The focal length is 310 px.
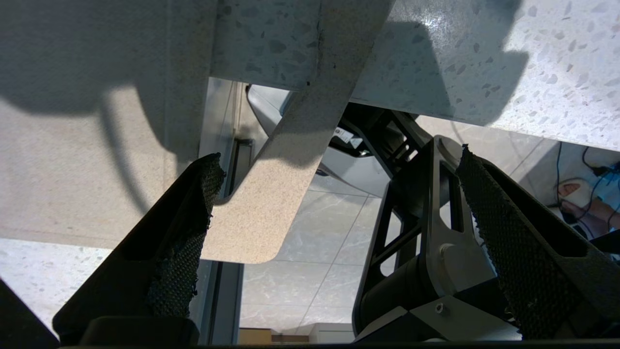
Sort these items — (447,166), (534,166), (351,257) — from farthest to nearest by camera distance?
1. (351,257)
2. (534,166)
3. (447,166)

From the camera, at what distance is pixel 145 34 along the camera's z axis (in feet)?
0.307

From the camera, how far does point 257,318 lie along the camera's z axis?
3.474 m

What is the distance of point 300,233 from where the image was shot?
83.19 inches

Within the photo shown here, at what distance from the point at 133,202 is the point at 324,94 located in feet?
0.339

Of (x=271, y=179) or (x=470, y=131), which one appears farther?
(x=470, y=131)

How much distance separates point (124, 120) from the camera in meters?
0.115

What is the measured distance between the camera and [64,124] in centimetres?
11.4

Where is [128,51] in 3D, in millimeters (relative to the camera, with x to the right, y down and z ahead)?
(-56, -39, 97)

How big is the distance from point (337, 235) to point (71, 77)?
2.108 metres

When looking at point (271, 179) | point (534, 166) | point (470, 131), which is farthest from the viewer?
point (534, 166)

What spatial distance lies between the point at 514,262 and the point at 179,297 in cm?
9.5

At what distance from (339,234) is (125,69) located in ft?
6.875

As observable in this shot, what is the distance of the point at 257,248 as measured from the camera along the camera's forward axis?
0.581 ft

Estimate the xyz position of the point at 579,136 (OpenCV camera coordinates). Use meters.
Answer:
(0.119, -0.018, 0.136)

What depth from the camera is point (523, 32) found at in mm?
101

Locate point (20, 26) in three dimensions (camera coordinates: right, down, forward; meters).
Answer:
(-0.083, -0.043, 0.090)

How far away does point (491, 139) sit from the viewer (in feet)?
4.873

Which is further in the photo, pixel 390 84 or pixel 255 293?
pixel 255 293

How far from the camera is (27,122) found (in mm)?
113

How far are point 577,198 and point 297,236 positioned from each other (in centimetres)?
175.9

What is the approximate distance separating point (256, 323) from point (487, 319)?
148.71 inches
